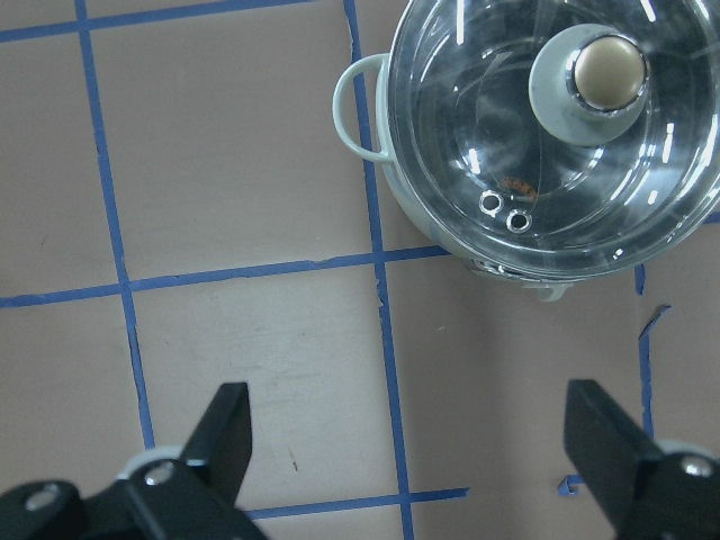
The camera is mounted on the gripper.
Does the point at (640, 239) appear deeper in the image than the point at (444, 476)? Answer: No.
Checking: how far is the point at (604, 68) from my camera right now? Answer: Approximately 27.9 cm.
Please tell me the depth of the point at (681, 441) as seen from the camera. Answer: Approximately 50.4 cm.
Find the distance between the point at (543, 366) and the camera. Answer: Approximately 49.8 cm.
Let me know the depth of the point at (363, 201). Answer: Approximately 48.3 cm.
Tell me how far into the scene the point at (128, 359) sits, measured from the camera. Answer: Approximately 50.0 cm.
